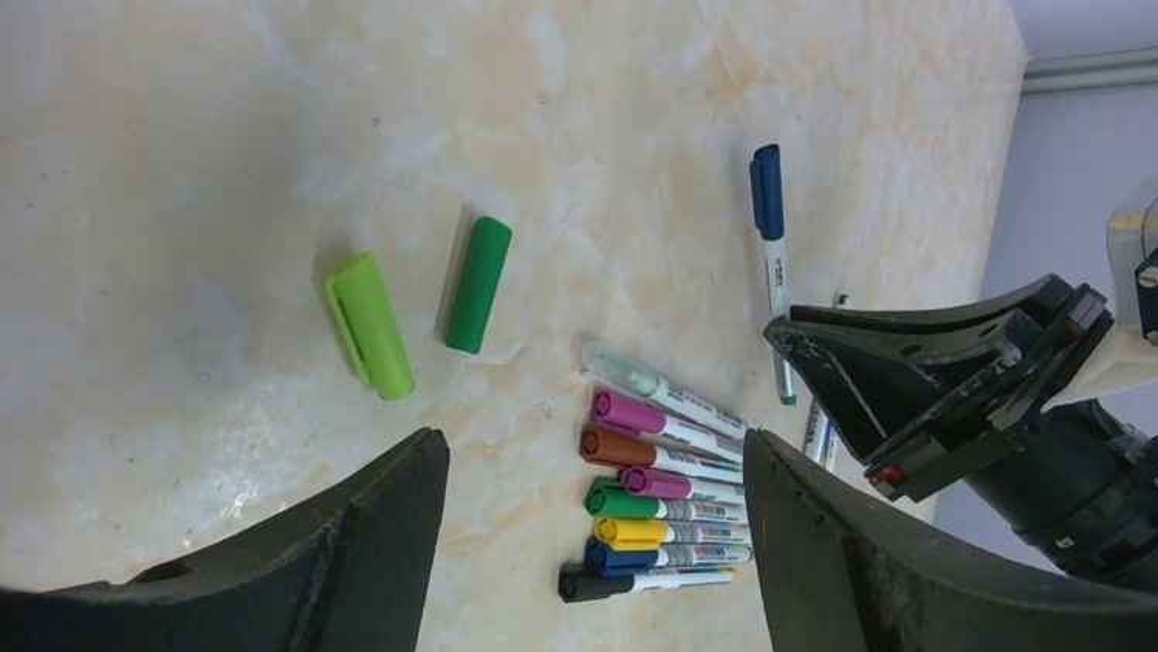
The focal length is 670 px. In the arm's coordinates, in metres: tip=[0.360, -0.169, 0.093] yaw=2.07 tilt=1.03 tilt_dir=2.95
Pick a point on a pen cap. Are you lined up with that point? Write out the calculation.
Pen cap: at (356, 290)
Where the gripper would land if lowered straight down: (402, 396)
Gap right in the image ≈ -0.019 m
Gap up in the image ≈ 0.033 m
Image right, in the arm's axes = (cos(yaw), sin(yaw)) = (cos(2.07), sin(2.07)) = (-0.479, 0.878)
Image up, in the arm's axes = (-sin(yaw), cos(yaw)) = (-0.878, -0.479)
Move = gap right × image right + gap up × image up = -0.019 × (-0.479, 0.878) + 0.033 × (-0.878, -0.479) = (-0.020, -0.032) m
Goal = tip + move = (0.360, -0.169) + (-0.020, -0.032) = (0.340, -0.201) m
Distance to move = √((-0.020)² + (-0.032)²) = 0.038 m
Lined up (within 0.02 m)? 0.038 ≥ 0.02, so no
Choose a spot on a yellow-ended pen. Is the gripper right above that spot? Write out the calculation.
Yellow-ended pen: at (624, 533)
Where the gripper would land if lowered straight down: (402, 396)
Gap right in the image ≈ 0.097 m
Gap up in the image ≈ -0.072 m
Image right, in the arm's axes = (cos(yaw), sin(yaw)) = (cos(2.07), sin(2.07)) = (-0.479, 0.878)
Image up, in the arm's axes = (-sin(yaw), cos(yaw)) = (-0.878, -0.479)
Move = gap right × image right + gap up × image up = 0.097 × (-0.479, 0.878) + (-0.072) × (-0.878, -0.479) = (0.017, 0.120) m
Goal = tip + move = (0.360, -0.169) + (0.017, 0.120) = (0.377, -0.049) m
Distance to move = √(0.017² + 0.120²) = 0.121 m
Lined up (within 0.02 m)? 0.121 ≥ 0.02, so no
